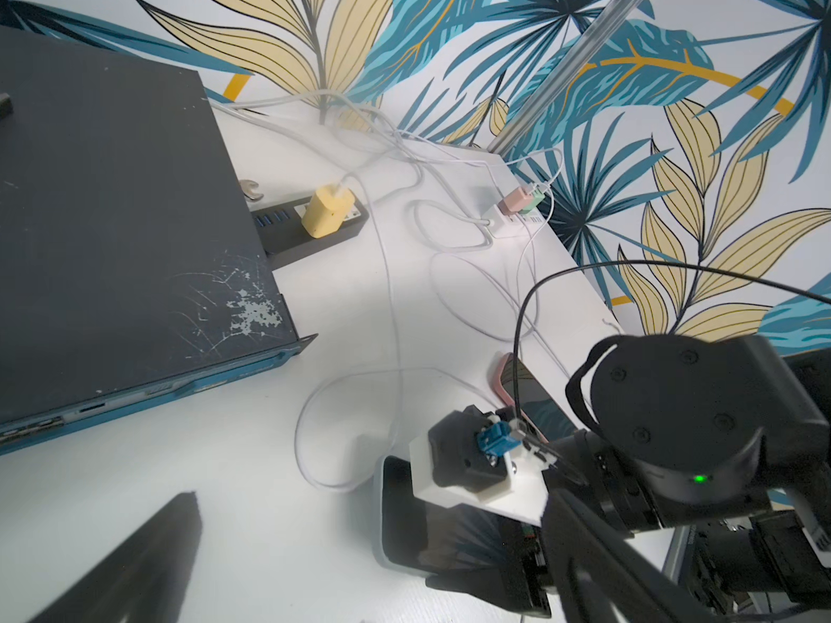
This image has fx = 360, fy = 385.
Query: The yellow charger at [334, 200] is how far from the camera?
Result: roughly 35.4cm
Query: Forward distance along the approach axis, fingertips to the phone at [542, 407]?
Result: roughly 29.3cm
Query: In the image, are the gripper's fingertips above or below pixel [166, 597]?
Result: above
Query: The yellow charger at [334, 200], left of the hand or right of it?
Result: left
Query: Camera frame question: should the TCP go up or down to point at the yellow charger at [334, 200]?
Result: up
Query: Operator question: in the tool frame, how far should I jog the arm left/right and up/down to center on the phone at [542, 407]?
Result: right by 22.4cm, then down by 23.3cm
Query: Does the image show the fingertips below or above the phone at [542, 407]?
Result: below
